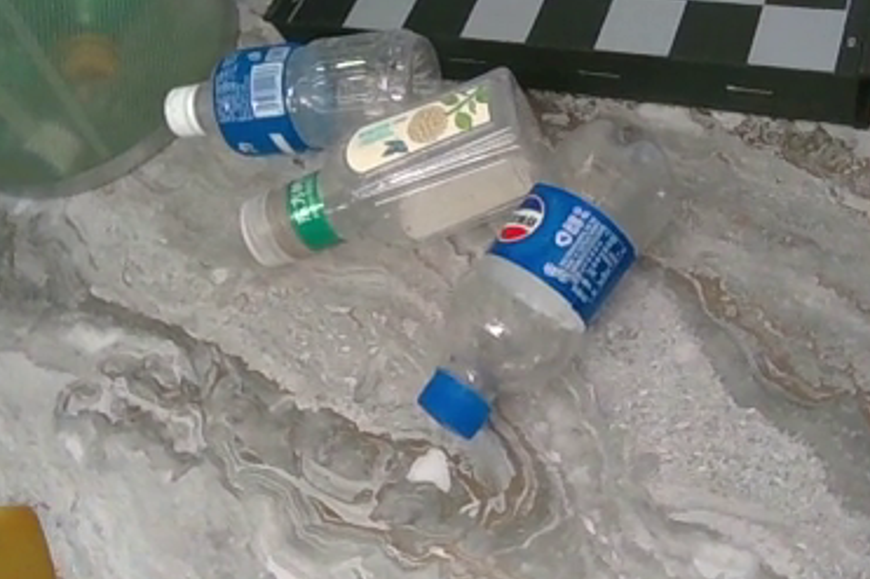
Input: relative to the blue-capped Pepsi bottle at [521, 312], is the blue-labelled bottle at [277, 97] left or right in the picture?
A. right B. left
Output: B
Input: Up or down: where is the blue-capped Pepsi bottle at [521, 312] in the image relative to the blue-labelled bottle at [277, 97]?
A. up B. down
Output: B
